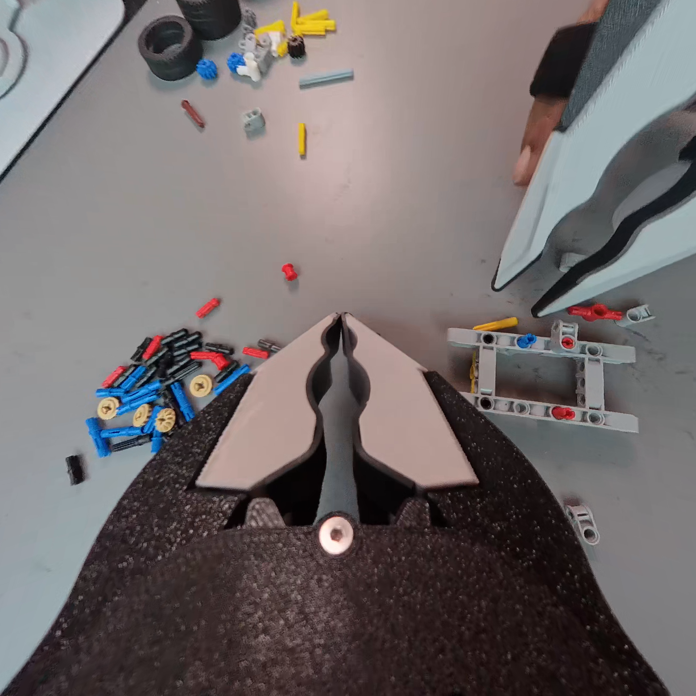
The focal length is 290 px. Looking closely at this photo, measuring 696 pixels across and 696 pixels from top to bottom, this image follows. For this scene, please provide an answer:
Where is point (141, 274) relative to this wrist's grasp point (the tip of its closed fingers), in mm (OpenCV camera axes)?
(-135, -34, 38)

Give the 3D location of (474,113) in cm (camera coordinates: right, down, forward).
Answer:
(8.3, -15.4, 19.2)

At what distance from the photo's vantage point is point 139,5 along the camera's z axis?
0.792 feet

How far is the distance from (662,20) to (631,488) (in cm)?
17.9

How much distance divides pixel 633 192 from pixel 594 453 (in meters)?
0.15

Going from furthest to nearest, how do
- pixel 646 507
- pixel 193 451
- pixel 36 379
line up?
pixel 36 379
pixel 646 507
pixel 193 451

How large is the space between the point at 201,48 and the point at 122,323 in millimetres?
218

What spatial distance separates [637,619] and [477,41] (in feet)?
1.13

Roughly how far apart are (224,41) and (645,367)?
14.10 inches

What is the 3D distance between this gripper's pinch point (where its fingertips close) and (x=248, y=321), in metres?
0.07

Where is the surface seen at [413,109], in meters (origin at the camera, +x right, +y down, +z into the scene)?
(0.044, -0.161, 0.197)

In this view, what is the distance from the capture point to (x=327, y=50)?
214mm

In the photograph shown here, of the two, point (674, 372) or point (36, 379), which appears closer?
point (674, 372)

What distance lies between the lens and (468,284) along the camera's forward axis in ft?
0.56

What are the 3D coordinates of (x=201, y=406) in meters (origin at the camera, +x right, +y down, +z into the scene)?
(-0.085, 0.034, 0.169)

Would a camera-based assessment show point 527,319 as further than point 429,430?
Yes

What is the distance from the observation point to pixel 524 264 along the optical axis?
0.13 meters

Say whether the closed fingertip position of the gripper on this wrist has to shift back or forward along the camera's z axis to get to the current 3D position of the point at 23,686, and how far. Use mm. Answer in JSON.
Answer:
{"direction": "back", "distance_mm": 113}

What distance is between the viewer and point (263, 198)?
19.4cm

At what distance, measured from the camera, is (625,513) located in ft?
0.46

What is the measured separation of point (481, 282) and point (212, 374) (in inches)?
6.55

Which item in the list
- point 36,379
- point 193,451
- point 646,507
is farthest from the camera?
point 36,379

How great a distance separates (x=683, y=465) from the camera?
0.463 feet

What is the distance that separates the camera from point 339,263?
180 millimetres

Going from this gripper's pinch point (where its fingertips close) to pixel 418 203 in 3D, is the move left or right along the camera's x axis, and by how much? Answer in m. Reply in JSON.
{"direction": "right", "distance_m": 0.044}

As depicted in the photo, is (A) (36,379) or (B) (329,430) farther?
(A) (36,379)

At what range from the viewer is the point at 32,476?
16.9 cm
